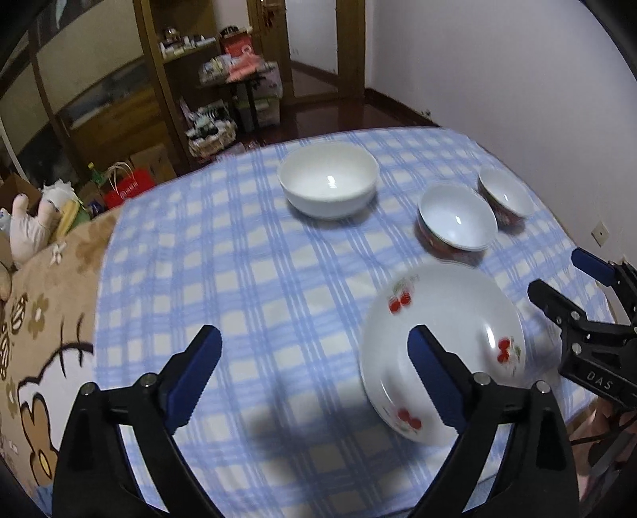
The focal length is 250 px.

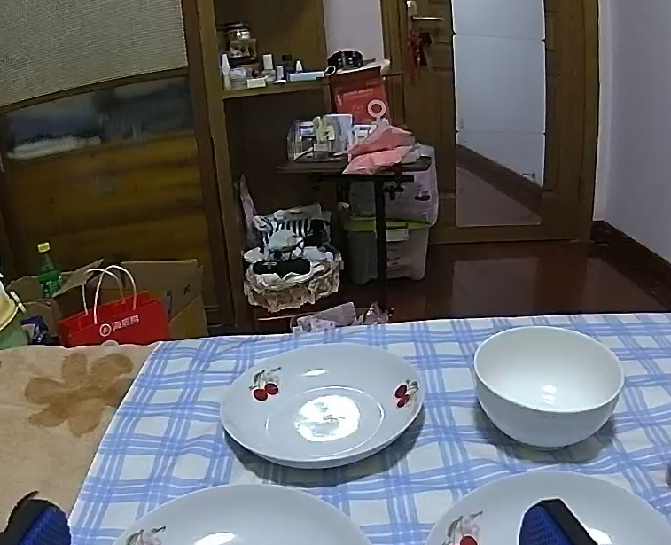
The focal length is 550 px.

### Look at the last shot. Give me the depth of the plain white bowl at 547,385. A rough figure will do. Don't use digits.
Forty-eight centimetres

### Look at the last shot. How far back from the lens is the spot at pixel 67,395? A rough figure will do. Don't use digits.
Fifty-five centimetres

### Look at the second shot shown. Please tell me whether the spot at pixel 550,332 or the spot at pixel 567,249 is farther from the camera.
The spot at pixel 567,249

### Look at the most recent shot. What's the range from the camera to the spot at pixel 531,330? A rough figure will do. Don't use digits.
Fifty centimetres

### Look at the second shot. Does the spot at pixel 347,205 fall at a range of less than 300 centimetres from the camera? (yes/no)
Yes

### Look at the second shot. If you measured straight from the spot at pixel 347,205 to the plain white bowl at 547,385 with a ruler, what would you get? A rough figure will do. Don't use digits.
One hundred forty-one centimetres

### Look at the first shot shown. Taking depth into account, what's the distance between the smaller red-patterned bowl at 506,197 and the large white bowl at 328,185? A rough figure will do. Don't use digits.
Thirty-two centimetres

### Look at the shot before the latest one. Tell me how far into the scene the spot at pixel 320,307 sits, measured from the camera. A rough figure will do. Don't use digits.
Twenty-seven centimetres

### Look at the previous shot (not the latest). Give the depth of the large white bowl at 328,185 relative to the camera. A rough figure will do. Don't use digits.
Thirty-seven centimetres

